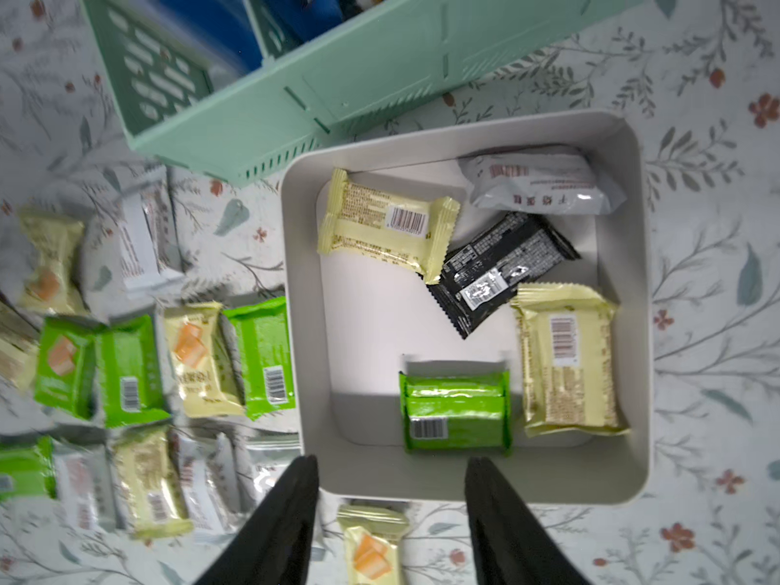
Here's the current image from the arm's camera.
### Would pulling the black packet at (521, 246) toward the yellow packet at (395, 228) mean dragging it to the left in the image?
Yes

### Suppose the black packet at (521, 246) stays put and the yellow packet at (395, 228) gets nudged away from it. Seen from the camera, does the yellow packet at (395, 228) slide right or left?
Left

